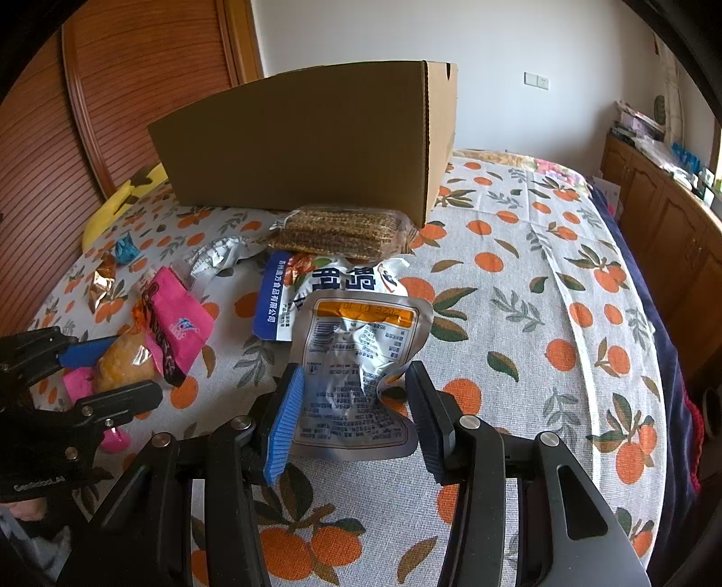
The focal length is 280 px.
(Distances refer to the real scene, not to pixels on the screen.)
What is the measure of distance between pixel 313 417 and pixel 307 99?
18.5cm

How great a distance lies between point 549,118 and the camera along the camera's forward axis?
1.192 meters

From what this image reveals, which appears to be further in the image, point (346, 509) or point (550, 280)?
point (550, 280)

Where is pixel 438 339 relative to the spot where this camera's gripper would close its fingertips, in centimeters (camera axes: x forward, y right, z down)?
(0.7, 4.2, -1.6)

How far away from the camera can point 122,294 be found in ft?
0.627

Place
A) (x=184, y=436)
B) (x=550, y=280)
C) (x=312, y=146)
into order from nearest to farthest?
(x=184, y=436)
(x=550, y=280)
(x=312, y=146)

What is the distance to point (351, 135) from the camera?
160 mm

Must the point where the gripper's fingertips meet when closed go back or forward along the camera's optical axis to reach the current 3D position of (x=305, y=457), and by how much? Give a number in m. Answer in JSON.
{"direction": "back", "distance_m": 0.026}

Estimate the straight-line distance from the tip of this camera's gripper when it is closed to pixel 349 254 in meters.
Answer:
0.070

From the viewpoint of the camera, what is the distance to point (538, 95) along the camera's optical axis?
3.633 feet

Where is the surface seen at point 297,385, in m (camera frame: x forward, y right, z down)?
(0.104, -0.022, 0.034)

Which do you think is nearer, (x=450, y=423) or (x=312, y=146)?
(x=450, y=423)

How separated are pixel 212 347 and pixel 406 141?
0.559 feet

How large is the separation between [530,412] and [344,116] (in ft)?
0.646

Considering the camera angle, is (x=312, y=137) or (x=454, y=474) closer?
(x=454, y=474)

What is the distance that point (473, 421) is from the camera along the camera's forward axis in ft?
0.245

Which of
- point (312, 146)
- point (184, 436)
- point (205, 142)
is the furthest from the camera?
point (205, 142)

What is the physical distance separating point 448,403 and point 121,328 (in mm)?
230

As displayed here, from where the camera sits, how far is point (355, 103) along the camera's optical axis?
0.141m

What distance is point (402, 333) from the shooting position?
0.119 metres

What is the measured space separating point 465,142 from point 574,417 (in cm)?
198.8

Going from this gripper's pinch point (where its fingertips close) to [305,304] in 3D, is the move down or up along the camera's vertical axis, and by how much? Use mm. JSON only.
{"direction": "up", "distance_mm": 34}

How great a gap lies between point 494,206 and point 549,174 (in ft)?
3.215

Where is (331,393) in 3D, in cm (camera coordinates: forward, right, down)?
(10.9, -0.9, 3.8)

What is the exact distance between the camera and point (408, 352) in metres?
0.116

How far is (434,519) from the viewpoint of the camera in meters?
0.079

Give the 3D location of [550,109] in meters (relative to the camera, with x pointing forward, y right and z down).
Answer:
(1.136, 1.271, -1.230)
